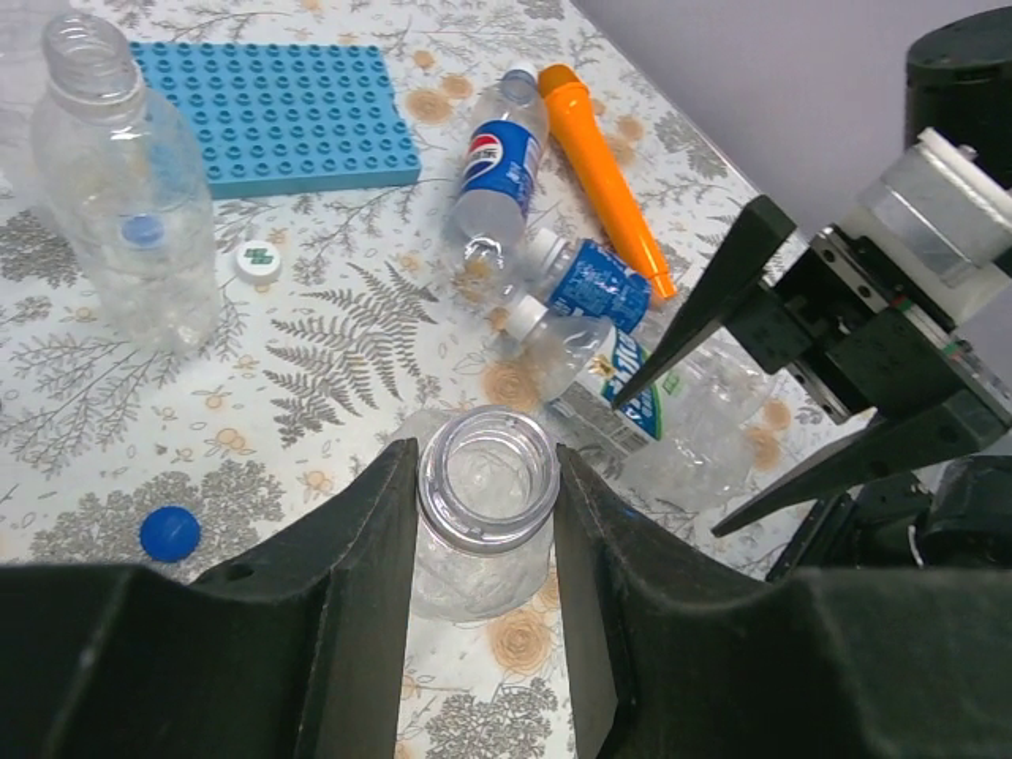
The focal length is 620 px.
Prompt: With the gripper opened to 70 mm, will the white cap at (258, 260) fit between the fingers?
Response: Yes.

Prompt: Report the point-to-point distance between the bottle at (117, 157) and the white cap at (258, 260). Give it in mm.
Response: 173

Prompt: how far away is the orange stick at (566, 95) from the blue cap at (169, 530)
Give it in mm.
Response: 452

